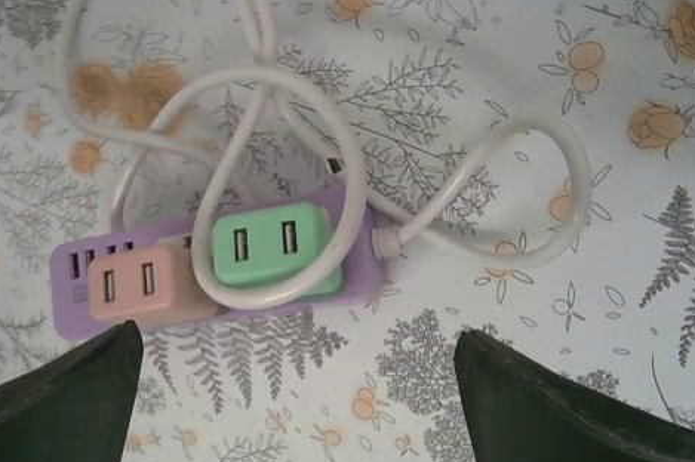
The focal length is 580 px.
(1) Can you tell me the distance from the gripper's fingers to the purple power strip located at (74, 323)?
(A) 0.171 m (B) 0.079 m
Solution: A
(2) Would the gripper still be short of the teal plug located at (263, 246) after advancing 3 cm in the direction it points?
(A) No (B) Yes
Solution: B
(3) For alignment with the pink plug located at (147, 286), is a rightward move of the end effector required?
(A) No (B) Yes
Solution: A
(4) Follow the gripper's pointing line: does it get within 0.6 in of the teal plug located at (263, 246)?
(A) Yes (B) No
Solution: B
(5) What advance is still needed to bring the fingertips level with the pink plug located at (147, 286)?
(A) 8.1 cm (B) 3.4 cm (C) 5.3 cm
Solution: C
